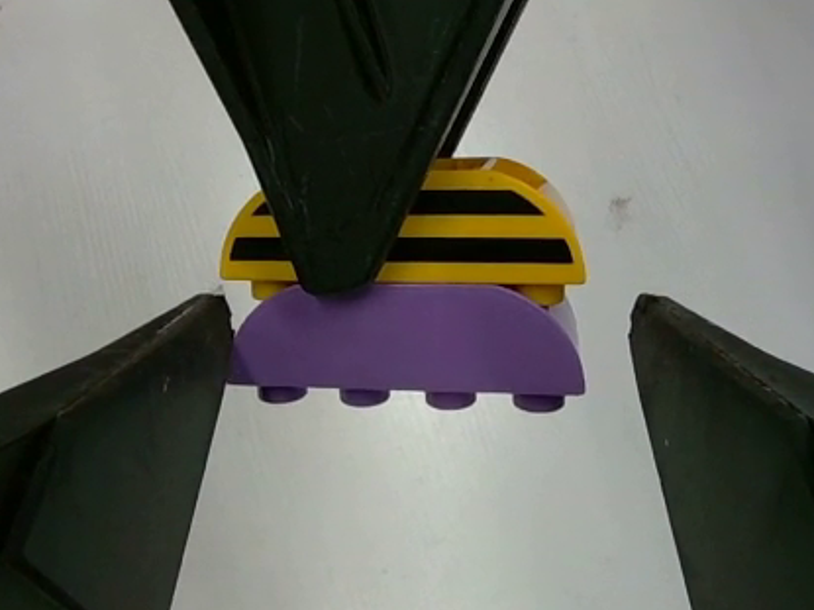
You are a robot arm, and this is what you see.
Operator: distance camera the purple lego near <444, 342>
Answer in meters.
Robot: ~0.128 meters
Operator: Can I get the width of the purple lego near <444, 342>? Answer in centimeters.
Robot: ~1.8 centimeters
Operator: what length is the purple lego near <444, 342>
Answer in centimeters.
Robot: ~5.8 centimeters
